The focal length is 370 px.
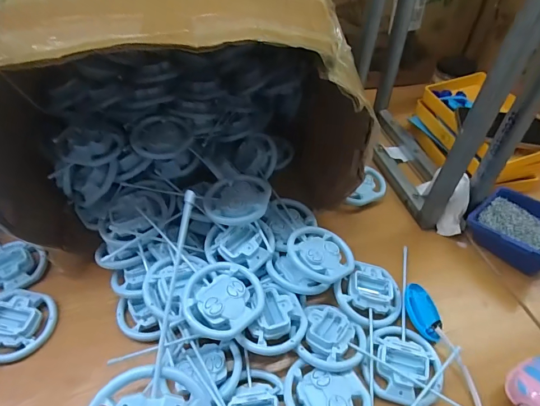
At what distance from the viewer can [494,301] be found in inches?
22.40

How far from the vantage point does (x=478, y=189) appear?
0.595m

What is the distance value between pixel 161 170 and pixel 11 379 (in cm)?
36.5

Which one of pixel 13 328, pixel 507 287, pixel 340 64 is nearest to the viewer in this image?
pixel 340 64

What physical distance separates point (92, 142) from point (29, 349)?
0.315 meters

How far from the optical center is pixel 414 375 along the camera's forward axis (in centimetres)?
46.1

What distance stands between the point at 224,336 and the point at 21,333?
29.7 centimetres

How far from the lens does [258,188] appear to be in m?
0.578

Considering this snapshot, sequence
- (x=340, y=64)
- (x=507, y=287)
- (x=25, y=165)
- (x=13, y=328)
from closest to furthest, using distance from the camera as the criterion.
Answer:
1. (x=340, y=64)
2. (x=13, y=328)
3. (x=507, y=287)
4. (x=25, y=165)

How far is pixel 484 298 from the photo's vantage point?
1.886 feet

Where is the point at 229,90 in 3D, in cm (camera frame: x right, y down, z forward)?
(-7.9, -22.0, 72.2)

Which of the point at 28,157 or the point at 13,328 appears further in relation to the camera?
the point at 28,157

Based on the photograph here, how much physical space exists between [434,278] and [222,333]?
1.206 feet

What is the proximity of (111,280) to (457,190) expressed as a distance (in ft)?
1.873

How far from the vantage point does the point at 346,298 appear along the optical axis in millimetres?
529

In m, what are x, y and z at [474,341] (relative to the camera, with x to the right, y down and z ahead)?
(0.296, 0.200, 0.536)

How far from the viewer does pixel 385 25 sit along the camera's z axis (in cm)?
78.5

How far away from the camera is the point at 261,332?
1.545ft

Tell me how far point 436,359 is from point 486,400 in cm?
7.5

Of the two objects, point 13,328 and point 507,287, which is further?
point 507,287

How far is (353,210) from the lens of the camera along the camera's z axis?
68.3 cm

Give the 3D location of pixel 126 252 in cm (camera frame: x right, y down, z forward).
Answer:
(-21.9, 7.6, 56.5)

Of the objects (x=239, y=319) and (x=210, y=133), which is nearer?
(x=239, y=319)
